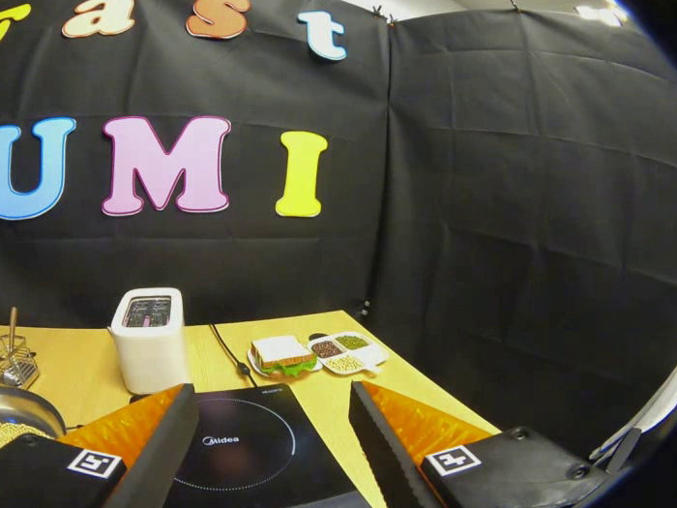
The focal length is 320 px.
Q1. Is pixel (374, 283) more in the foreground than the divided dish located at (346, 354)? Yes or no?
A1. No.

Q2. what is distance of the sandwich located at (282, 353) to the camera
(in inches) No need to be exact.
A2. 24

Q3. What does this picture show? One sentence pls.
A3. A robot gripper's view of a tabletop cooking setup with a cooktop, a sandwich and a divided dish of beans or grains in front of a black backdrop with colorful letters.

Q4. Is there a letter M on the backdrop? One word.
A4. Yes

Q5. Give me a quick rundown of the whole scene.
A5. A wooden table holds a black cooktop, a white appliance, a sandwich on a plate and a divided dish of beans or grains, with part of a metal pan at the left edge. Behind it hang black cloth sheets with large colorful letters on them. Two gripper fingers with orange inserts and square markers reach in from the bottom.

Q6. Give the depth of pixel (478, 254) relative to the camera. (in inches) No need to be exact.
A6. 39

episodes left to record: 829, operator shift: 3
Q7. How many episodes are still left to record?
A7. There are 829 episodes left to record.

